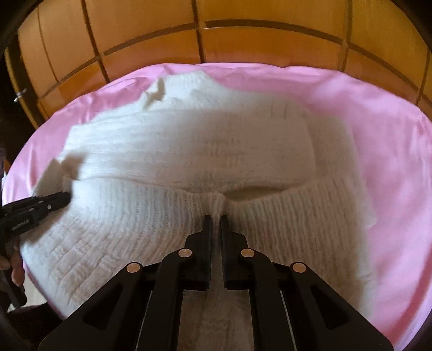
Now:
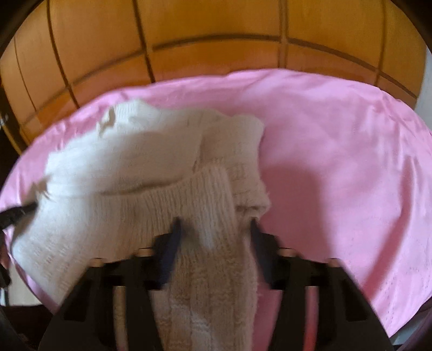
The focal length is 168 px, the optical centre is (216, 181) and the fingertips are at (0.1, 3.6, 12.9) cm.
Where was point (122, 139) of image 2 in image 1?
[190, 114]
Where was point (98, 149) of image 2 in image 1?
[151, 124]
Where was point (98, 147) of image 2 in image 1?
[149, 121]
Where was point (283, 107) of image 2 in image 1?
[351, 114]
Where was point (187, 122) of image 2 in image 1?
[271, 109]
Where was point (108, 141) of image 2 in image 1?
[166, 114]
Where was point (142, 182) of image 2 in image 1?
[245, 181]
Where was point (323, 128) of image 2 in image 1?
[386, 143]
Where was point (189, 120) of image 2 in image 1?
[273, 107]
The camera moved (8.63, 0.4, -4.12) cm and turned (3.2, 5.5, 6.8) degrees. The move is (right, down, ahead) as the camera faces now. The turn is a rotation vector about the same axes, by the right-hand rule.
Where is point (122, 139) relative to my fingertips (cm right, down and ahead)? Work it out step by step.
In image 1: (190, 114)
Lens distortion: too large to triangulate
Depth: about 23.0 cm
Right of the camera: about -14.9 cm
Down from the camera: about -6.7 cm
Offset = (right, down, depth) - fingertips = (-14.9, -6.7, 23.0) - (0.1, 3.6, 12.9) = (-15.0, -10.3, 10.1) cm
If I closed now, would that point be between the fingertips? no
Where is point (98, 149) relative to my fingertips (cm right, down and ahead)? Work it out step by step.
In image 1: (151, 124)
Lens distortion: too large to triangulate
Depth: about 22.8 cm
Right of the camera: about -19.8 cm
Down from the camera: about -5.3 cm
Offset = (right, down, depth) - fingertips = (-19.8, -5.3, 22.8) - (0.1, 3.6, 12.9) = (-19.9, -8.9, 9.9) cm
If I closed now, would that point be between the fingertips? no
